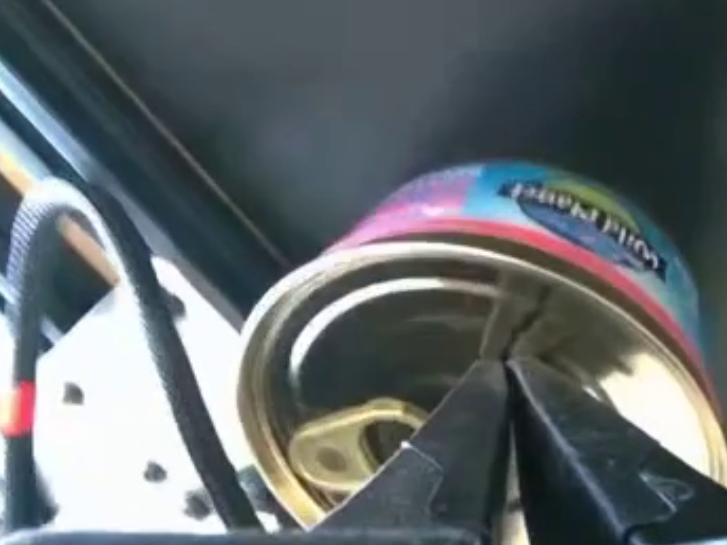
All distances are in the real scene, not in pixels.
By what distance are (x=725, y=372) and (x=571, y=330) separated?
0.06m

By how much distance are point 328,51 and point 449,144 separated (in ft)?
0.10

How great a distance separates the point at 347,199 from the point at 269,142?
22 mm

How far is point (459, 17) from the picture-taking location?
13.0cm

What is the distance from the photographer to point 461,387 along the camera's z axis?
0.09 metres

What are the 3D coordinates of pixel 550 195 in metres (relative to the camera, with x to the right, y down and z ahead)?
(0.034, -0.014, 0.120)

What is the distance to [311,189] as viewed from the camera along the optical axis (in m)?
0.16

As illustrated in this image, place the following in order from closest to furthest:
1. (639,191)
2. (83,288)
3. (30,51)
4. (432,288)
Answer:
(432,288) < (639,191) < (30,51) < (83,288)

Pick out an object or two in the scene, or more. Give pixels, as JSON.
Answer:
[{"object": "can", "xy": [487, 358]}]

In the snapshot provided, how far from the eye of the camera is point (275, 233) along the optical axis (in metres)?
0.17

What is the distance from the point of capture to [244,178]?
17.0 cm

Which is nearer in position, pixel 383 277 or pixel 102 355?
pixel 383 277

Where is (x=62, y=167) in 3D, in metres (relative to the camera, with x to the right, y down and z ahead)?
(-0.076, -0.027, 0.185)

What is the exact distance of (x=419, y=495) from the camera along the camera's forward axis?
64mm

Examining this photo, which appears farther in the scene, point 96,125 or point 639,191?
point 96,125

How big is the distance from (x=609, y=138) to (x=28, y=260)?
0.15 meters

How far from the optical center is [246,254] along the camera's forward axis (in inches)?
6.96

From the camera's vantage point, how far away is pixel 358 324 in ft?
0.38
